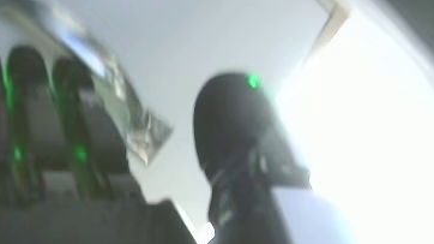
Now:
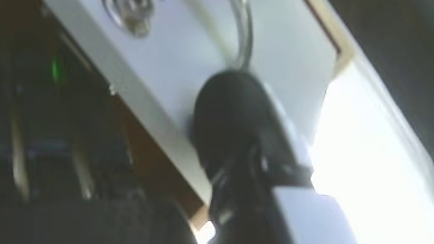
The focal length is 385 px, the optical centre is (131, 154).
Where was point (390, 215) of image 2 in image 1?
[428, 166]
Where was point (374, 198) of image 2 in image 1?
[408, 152]
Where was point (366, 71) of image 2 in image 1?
[377, 19]
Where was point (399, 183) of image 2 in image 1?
out of view
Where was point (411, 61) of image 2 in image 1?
out of view
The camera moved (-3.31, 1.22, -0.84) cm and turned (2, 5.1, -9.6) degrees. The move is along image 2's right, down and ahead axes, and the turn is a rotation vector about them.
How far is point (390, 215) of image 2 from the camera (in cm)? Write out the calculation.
In image 1: (428, 166)
Lens distortion: too large to triangulate
Depth ~ 66.8 cm
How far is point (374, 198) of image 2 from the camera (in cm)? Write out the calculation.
In image 1: (408, 152)
Lens distortion: too large to triangulate
Depth ~ 65.4 cm
